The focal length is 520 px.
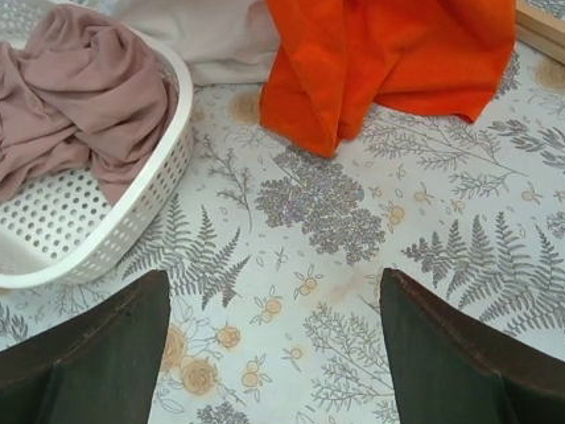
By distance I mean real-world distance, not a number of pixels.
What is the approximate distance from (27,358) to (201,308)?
0.362 m

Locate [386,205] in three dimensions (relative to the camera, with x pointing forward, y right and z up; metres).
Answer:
(0.449, 0.089, 0.006)

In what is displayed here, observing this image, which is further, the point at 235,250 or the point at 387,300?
the point at 235,250

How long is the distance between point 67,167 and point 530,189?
40.9 centimetres

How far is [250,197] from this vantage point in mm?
471

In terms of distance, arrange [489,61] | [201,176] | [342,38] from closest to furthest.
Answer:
[342,38] → [489,61] → [201,176]

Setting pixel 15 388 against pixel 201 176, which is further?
pixel 201 176

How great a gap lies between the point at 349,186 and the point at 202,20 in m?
0.226

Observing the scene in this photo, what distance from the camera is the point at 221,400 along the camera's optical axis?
40.7 cm

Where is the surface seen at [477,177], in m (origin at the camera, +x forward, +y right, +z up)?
(0.446, 0.167, 0.029)

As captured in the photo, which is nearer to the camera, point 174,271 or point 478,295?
point 478,295

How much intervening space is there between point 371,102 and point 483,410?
0.399m

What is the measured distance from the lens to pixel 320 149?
45.6 centimetres

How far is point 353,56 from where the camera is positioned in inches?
17.09

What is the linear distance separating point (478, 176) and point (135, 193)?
11.23 inches

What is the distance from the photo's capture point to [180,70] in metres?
0.428

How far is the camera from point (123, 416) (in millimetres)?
105

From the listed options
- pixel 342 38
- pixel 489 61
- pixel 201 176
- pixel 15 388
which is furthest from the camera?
pixel 201 176

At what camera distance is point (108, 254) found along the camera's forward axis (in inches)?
16.44

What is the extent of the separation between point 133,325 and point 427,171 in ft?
1.258

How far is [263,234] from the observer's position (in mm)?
456

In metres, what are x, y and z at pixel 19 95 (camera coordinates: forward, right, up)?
(0.477, -0.245, 0.108)

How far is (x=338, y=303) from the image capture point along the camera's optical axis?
1.387 ft
